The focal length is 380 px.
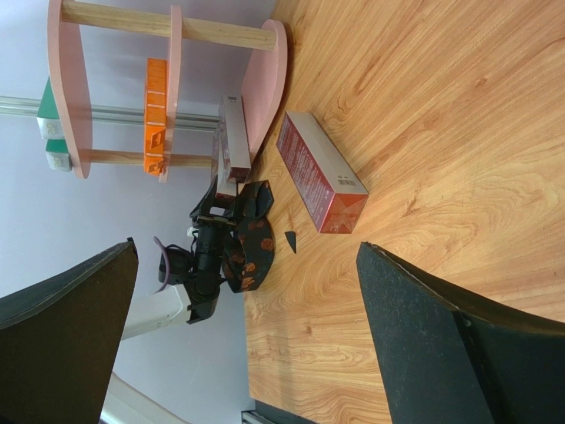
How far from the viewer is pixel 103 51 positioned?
76.7cm

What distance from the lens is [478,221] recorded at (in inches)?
10.86

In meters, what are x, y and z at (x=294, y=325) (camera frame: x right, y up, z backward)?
(0.017, -0.171, -0.577)

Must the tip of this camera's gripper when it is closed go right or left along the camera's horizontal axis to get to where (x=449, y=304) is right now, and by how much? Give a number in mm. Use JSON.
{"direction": "right", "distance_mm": 52}

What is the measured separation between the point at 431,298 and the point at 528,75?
218mm

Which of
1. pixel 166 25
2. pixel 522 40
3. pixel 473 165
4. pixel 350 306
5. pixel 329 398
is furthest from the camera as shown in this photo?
pixel 166 25

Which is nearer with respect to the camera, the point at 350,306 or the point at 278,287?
the point at 350,306

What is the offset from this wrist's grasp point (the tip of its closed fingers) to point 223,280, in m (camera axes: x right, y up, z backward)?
(-0.102, -0.118, -0.588)

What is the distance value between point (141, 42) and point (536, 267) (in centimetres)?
77.9

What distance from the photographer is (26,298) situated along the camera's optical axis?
8.7 cm

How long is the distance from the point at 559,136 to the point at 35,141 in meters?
1.003

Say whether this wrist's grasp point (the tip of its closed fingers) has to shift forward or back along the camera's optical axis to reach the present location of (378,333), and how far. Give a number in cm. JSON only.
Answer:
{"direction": "back", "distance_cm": 2.1}

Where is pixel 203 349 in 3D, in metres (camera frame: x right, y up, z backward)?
(-0.181, -0.315, -0.855)

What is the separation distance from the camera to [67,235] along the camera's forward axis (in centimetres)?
83.2

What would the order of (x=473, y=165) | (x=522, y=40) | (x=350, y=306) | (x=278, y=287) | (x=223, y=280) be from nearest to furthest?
(x=522, y=40), (x=473, y=165), (x=350, y=306), (x=278, y=287), (x=223, y=280)

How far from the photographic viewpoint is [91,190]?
87.9 cm

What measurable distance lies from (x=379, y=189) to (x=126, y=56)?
2.193 ft

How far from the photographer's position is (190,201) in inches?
37.66

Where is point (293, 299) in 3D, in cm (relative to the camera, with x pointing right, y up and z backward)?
(1.5, -13.4, -58.5)

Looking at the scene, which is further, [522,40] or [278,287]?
[278,287]

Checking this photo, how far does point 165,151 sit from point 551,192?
0.595 m

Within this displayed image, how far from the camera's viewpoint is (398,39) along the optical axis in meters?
0.364

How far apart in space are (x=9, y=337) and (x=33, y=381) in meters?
0.015

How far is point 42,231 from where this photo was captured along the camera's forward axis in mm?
815

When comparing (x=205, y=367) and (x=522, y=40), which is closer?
(x=522, y=40)

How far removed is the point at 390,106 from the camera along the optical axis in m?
0.372

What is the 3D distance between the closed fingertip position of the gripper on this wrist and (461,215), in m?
0.203
